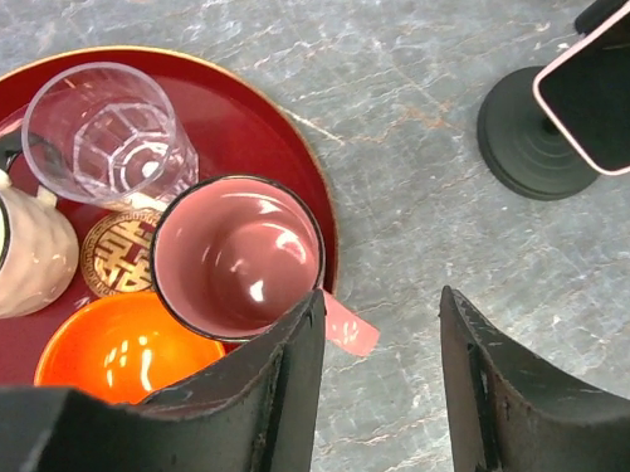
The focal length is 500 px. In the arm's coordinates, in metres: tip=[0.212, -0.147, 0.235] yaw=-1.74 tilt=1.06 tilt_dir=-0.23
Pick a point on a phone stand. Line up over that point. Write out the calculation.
Phone stand: at (526, 145)
Going straight down, the gripper lands at: (362, 314)
Error right in the picture ≈ 0.133 m
Error up in the picture ≈ 0.135 m
Picture right, in the arm's axes = (cos(yaw), sin(yaw)) = (cos(-1.74), sin(-1.74)) = (-0.168, -0.986)
Picture up, in the arm's axes = (-sin(yaw), cos(yaw)) = (0.986, -0.168)
Move = error right × picture right + error up × picture up = 0.133 × (-0.168, -0.986) + 0.135 × (0.986, -0.168) = (0.111, -0.154) m
New position = tip + move = (0.212, -0.147) + (0.111, -0.154) = (0.323, -0.301) m
Distance to move = √(0.111² + (-0.154)²) = 0.190 m
Already lined up (within 0.02 m)? 0.190 ≥ 0.02, so no
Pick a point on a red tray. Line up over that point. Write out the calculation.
Red tray: at (249, 126)
Going straight down, the gripper lands at: (362, 314)
Error right in the picture ≈ -0.083 m
Error up in the picture ≈ 0.146 m
Picture right, in the arm's axes = (cos(yaw), sin(yaw)) = (cos(-1.74), sin(-1.74)) = (-0.168, -0.986)
Picture up, in the arm's axes = (-sin(yaw), cos(yaw)) = (0.986, -0.168)
Move = error right × picture right + error up × picture up = -0.083 × (-0.168, -0.986) + 0.146 × (0.986, -0.168) = (0.158, 0.057) m
New position = tip + move = (0.212, -0.147) + (0.158, 0.057) = (0.370, -0.090) m
Distance to move = √(0.158² + 0.057²) = 0.168 m
Already lined up (within 0.02 m)? 0.168 ≥ 0.02, so no
